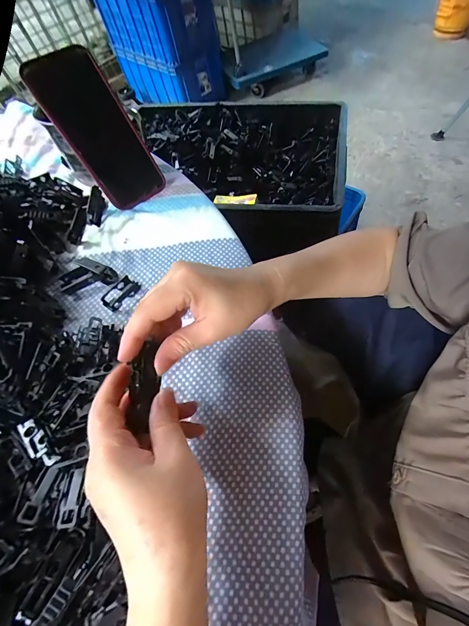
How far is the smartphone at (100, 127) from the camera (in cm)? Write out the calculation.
Edge pixels: (48, 52), (147, 200)
Actual size across the line of sight ≈ 21.1 cm
Apparent size = sqrt((147 - 48)^2 + (200 - 52)^2) = 178 px
Focal length ≈ 300 px
Distance from the camera = focal length * actual size / apparent size = 300 * 21.1 / 178 = 35.6 cm
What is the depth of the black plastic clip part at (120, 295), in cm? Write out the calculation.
Edge pixels: (104, 307), (134, 281)
Actual size across the line of sight ≈ 4.3 cm
Apparent size = sqrt((134 - 104)^2 + (307 - 281)^2) = 40 px
Distance from the camera = focal length * actual size / apparent size = 300 * 4.3 / 40 = 32.2 cm
